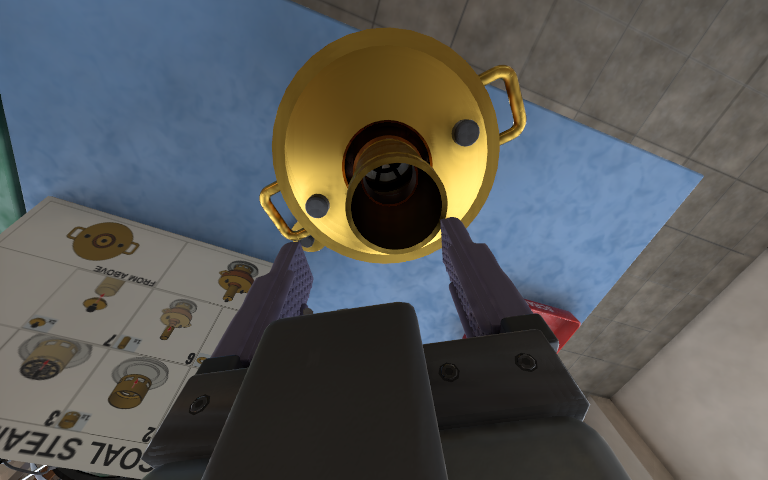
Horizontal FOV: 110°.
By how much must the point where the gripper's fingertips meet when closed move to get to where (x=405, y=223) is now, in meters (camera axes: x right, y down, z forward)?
(0.022, -0.018, 0.041)

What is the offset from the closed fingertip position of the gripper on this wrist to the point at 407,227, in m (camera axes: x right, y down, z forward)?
(0.023, -0.015, 0.033)

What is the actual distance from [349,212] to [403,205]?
0.290ft

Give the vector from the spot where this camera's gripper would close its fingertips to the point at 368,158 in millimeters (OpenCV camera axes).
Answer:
(-3, -56, 8)

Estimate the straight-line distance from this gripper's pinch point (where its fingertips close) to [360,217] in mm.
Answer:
32

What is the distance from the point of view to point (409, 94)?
0.777 ft

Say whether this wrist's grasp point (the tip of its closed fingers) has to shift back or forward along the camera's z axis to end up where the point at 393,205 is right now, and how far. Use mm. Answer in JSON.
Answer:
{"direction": "forward", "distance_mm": 77}

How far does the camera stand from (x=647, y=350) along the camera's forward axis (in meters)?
1.760

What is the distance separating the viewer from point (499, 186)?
1.465 feet

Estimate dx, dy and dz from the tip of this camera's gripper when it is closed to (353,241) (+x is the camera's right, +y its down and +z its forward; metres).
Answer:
(-0.028, -0.004, 0.145)

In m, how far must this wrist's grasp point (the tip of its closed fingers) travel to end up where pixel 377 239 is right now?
0.016

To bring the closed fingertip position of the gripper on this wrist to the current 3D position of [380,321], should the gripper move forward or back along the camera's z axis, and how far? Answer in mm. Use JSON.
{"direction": "back", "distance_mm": 107}

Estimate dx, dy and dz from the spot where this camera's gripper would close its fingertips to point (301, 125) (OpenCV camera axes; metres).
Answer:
(-0.070, -0.111, 0.092)

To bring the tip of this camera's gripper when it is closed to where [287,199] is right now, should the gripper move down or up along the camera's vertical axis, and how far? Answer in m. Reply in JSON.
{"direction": "up", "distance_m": 0.048}

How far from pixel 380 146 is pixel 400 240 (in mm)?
69

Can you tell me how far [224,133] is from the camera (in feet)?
1.314

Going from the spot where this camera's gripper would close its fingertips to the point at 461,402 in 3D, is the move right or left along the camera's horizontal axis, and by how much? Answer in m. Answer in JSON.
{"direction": "right", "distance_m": 0.022}

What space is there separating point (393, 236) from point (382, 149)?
0.057 m

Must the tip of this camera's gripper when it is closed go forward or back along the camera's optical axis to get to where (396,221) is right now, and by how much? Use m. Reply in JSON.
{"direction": "forward", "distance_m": 0.049}

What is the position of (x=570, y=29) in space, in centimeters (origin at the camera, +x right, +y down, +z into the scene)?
(69.6, -78.6, 101.6)
